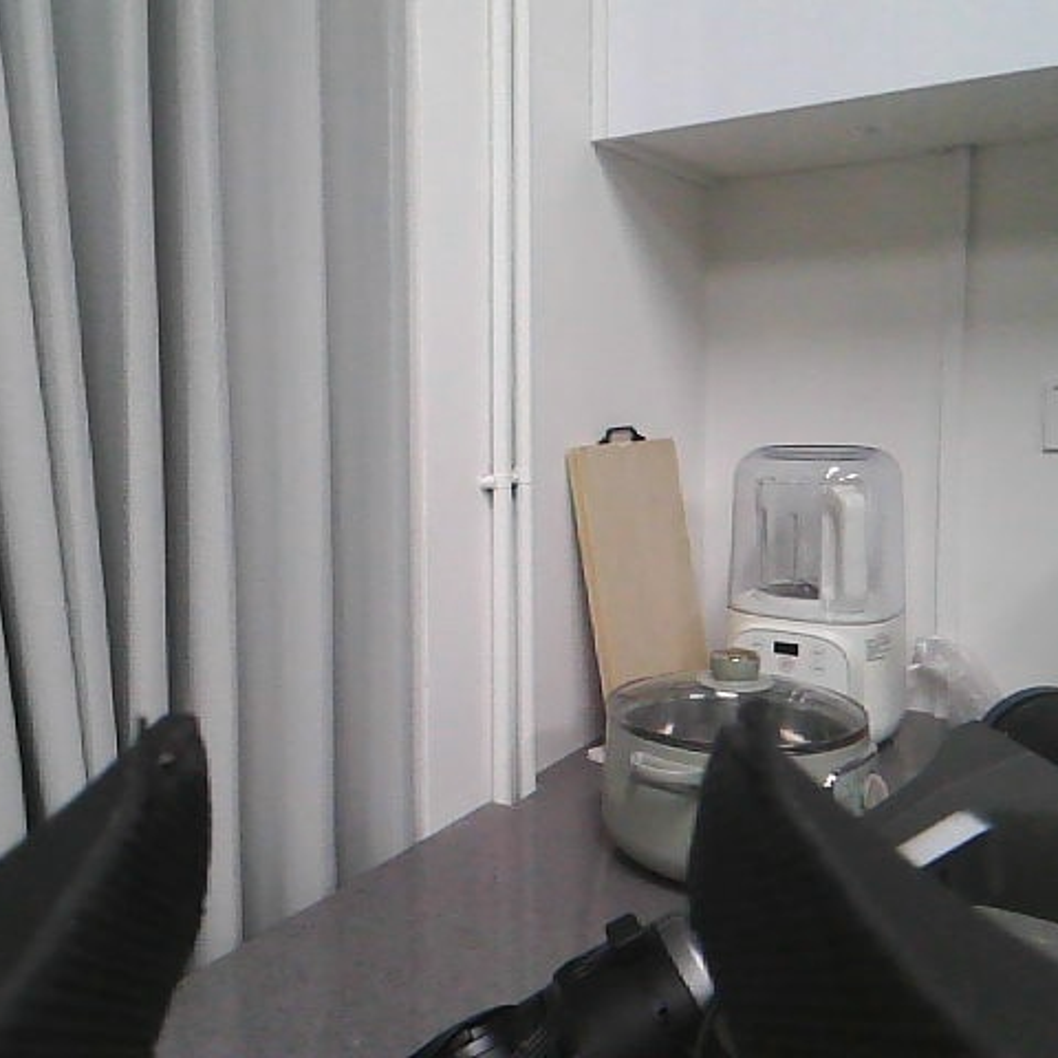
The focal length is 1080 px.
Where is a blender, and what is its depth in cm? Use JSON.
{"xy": [821, 563], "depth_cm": 135.7}
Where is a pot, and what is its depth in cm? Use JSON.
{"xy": [653, 810], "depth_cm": 98.0}
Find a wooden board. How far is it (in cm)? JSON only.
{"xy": [633, 563], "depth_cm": 137.1}
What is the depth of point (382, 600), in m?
1.052
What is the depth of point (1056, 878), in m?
0.363
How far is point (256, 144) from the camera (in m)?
0.908
